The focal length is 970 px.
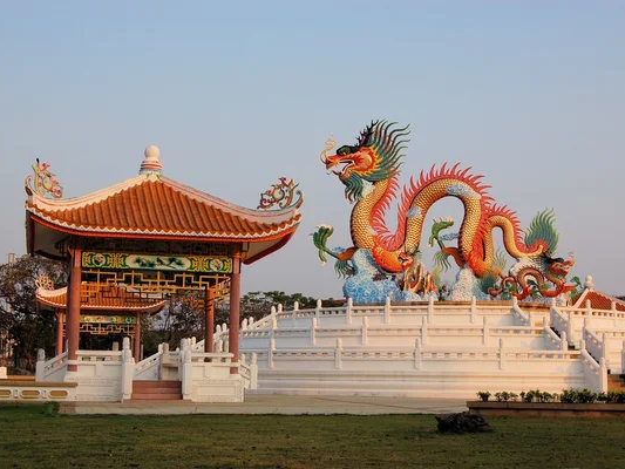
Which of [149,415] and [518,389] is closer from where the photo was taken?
[149,415]

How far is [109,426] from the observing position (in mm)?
16224

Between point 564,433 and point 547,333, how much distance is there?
1703 centimetres

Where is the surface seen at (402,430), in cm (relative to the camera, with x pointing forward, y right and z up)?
(1629, 152, -330)

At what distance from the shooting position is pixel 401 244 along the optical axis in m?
40.7

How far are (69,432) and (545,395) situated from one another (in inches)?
400

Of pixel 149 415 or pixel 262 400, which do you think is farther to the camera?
pixel 262 400

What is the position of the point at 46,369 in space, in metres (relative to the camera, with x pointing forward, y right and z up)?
(24.23, -6.66, -3.39)

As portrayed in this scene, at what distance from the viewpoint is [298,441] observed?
14492 millimetres

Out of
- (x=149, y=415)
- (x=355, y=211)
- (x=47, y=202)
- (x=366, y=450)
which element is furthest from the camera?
(x=355, y=211)

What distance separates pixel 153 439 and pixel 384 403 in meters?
12.3

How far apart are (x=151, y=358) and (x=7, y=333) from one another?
38594 millimetres

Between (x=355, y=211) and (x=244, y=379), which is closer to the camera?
(x=244, y=379)

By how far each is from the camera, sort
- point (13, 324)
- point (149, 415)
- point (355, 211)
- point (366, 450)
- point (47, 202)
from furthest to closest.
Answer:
point (13, 324) → point (355, 211) → point (47, 202) → point (149, 415) → point (366, 450)

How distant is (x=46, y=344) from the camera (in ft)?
195

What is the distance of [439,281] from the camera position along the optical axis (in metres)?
41.5

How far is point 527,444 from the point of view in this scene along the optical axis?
14416 mm

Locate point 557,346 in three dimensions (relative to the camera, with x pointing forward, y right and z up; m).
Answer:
(32.24, 8.14, -3.72)

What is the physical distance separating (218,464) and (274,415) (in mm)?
7767

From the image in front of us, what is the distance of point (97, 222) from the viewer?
23687 millimetres

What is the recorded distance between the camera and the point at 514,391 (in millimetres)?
29800

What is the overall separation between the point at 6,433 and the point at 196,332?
168 ft

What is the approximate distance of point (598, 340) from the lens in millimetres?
31419
